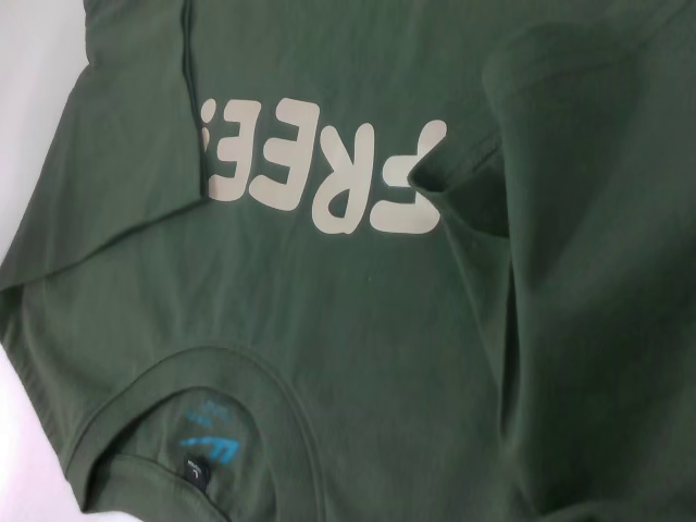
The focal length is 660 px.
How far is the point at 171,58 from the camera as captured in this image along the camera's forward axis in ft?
1.368

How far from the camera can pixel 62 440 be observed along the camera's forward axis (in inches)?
15.19

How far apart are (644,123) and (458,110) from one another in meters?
0.075

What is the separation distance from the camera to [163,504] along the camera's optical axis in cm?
32.5

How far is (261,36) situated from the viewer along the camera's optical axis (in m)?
0.367

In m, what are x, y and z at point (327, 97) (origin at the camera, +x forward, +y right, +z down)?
(0.322, -0.013, -0.081)

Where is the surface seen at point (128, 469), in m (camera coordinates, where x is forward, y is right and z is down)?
(0.347, -0.118, 0.107)

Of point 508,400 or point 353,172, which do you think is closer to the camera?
point 508,400

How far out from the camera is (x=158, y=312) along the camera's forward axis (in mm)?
365

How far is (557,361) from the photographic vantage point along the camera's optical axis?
19.5 centimetres

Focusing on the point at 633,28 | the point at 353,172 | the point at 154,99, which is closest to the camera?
the point at 633,28

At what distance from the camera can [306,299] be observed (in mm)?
302

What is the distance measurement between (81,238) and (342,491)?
0.261 metres

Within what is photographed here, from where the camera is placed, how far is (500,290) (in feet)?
0.793

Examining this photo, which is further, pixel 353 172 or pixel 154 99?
pixel 154 99

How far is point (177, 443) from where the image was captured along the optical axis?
330 millimetres

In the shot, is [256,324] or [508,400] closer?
[508,400]

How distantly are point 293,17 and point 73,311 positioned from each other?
0.733 feet

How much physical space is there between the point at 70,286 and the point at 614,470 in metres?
0.346

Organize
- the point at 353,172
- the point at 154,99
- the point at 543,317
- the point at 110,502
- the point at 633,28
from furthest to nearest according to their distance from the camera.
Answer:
1. the point at 154,99
2. the point at 110,502
3. the point at 353,172
4. the point at 633,28
5. the point at 543,317

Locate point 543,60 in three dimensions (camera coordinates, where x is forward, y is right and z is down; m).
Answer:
(0.217, 0.062, -0.067)

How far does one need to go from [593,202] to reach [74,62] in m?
0.432

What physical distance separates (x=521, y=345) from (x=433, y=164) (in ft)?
0.304
